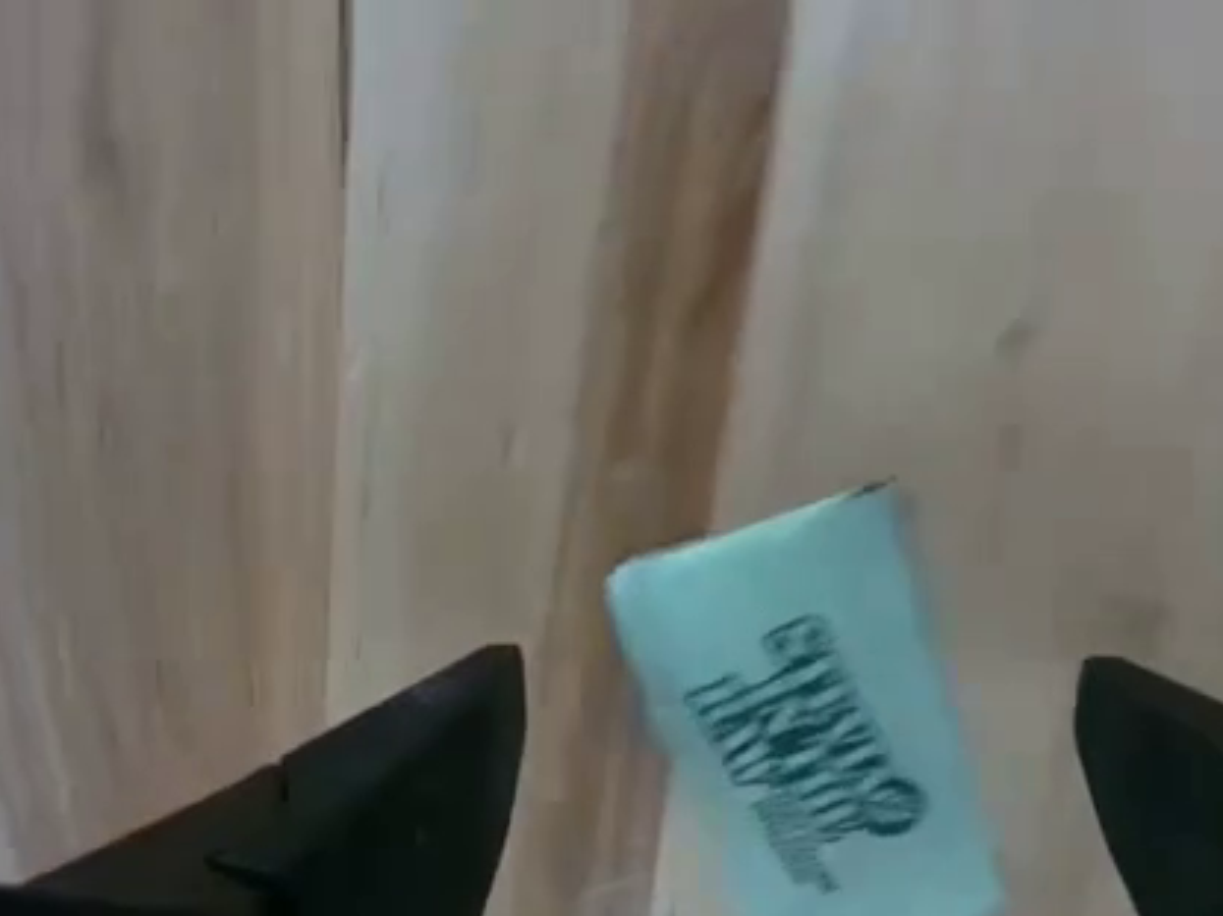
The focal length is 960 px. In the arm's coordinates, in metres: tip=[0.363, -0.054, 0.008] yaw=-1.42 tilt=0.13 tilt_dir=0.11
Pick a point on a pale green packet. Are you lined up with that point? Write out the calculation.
Pale green packet: pixel (808, 731)
Spot straight below the gripper: (802, 640)
Gap right in the image ≈ 0.002 m
Gap up in the image ≈ -0.013 m
Image right, in the arm's axes = (cos(yaw), sin(yaw)) = (cos(-1.42), sin(-1.42)) = (0.150, -0.989)
Image up, in the arm's axes = (-sin(yaw), cos(yaw)) = (0.989, 0.150)
Move = gap right * image right + gap up * image up = 0.002 * (0.150, -0.989) + (-0.013) * (0.989, 0.150) = (-0.013, -0.004) m
Target = tip + move = (0.363, -0.054) + (-0.013, -0.004) = (0.350, -0.058) m
Distance to move = sqrt((-0.013)^2 + (-0.004)^2) = 0.014 m
Lined up (within 0.02 m)? 0.014 < 0.02, so yes
